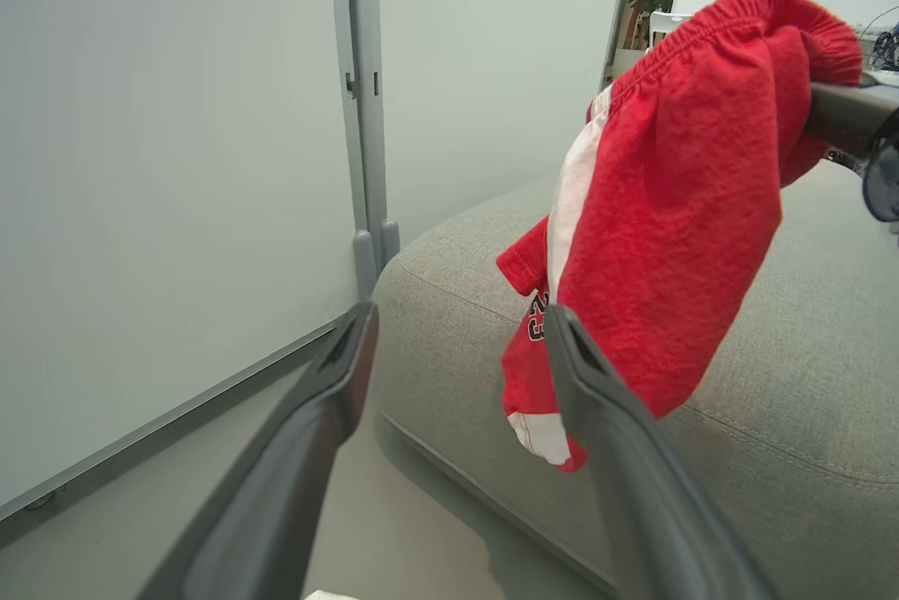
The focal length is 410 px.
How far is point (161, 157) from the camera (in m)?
0.484
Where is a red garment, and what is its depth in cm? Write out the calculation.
Position in the image: (647, 248)
Opposite edges: (566, 161), (753, 275)
Size in the image = √((753 − 566)² + (275 − 161)²) = 219 px
Real size ≈ 10.0 cm
Distance = focal length × real size ÷ size in the image = 410 × 10.0 ÷ 219 = 18.7 cm
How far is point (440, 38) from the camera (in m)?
0.759
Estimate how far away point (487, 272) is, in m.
0.447
